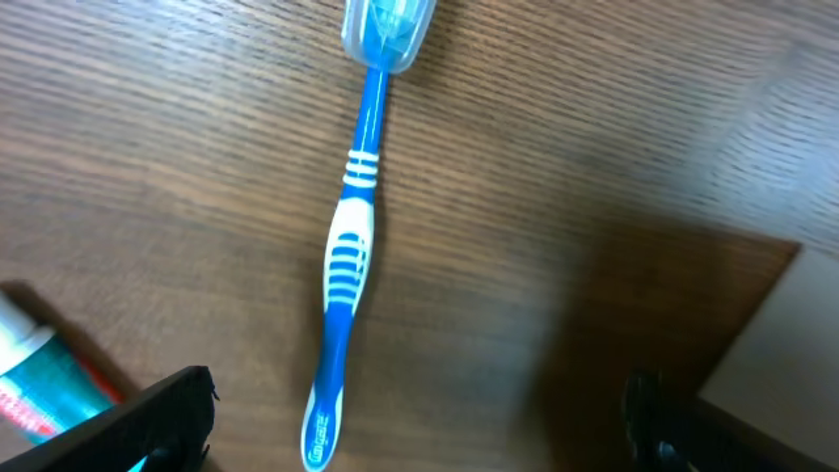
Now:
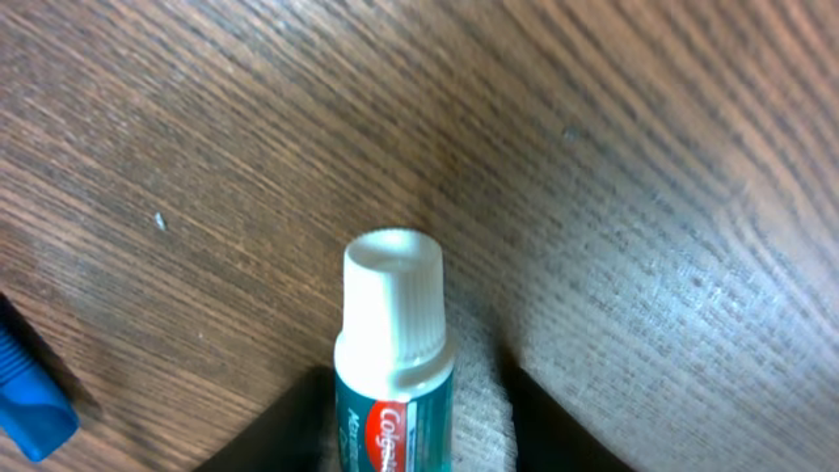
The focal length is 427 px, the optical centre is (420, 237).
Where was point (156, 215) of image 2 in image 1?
out of view
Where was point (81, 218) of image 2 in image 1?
out of view
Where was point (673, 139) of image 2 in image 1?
[77, 175]
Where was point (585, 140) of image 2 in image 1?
[33, 198]
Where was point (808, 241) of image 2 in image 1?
[215, 191]
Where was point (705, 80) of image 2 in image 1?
[61, 140]
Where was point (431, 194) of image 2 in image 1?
out of view
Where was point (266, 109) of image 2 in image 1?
out of view
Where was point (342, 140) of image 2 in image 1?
out of view
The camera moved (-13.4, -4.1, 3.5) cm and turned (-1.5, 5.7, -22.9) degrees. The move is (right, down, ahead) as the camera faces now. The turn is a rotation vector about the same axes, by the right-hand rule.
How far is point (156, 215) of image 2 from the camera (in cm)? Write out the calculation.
Match in image 1: out of view, so can't triangulate
Depth by eye ≈ 7.7 cm
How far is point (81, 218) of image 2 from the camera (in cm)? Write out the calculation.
Match in image 1: out of view, so can't triangulate
Depth by eye ≈ 7.7 cm
